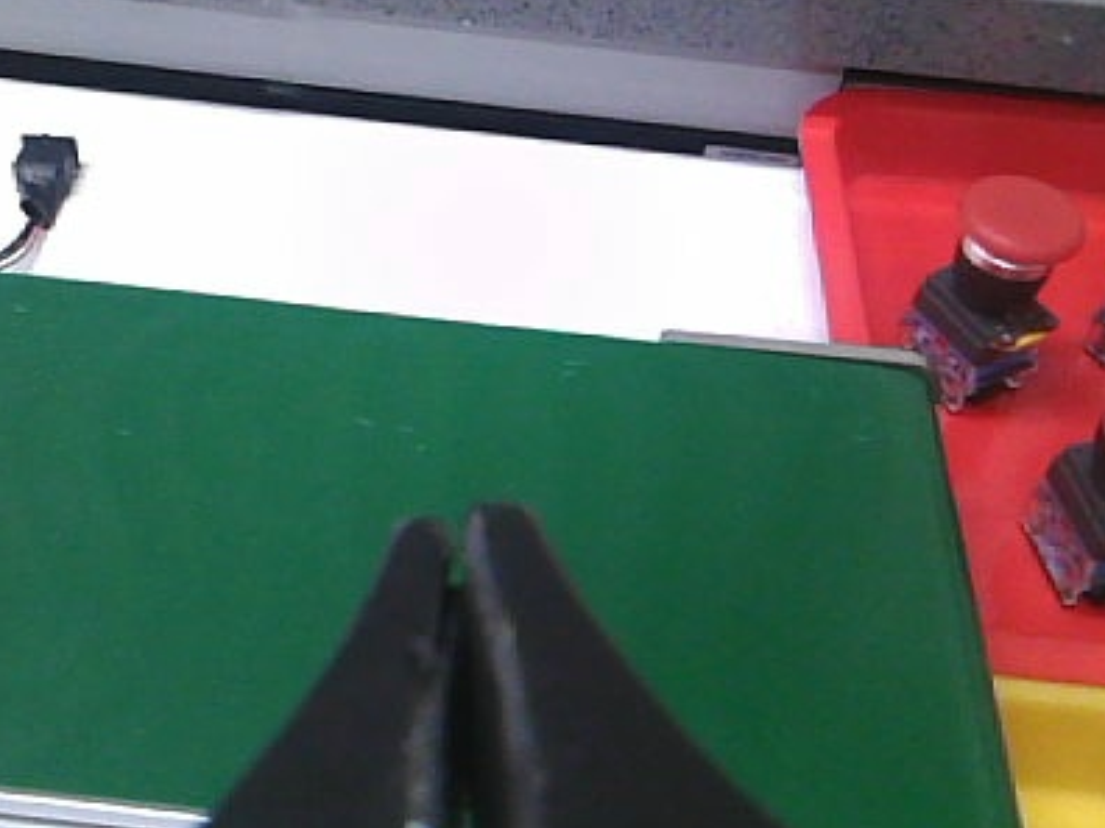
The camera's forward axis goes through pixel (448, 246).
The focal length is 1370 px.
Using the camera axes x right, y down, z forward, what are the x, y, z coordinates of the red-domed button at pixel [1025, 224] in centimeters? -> (17.7, -0.7, 42.5)
